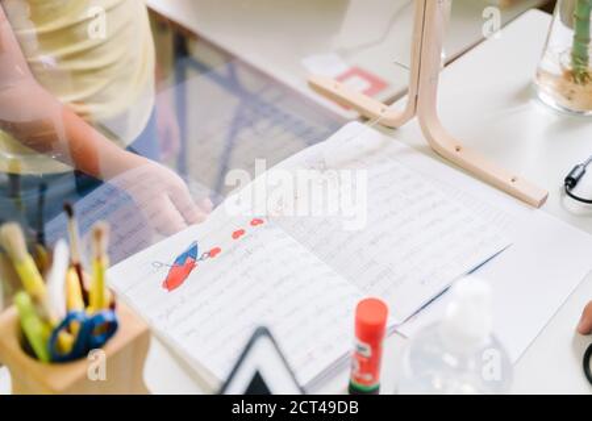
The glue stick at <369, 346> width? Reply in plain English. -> I'd say 0.023 meters.
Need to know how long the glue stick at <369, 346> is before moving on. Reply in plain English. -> Estimated 0.083 meters.
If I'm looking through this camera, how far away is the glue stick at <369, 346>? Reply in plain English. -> Close to 0.999 meters.
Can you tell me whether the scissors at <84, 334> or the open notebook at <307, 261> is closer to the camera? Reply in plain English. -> Closer: the scissors
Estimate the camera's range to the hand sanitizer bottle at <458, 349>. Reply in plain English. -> That's 0.949 meters.
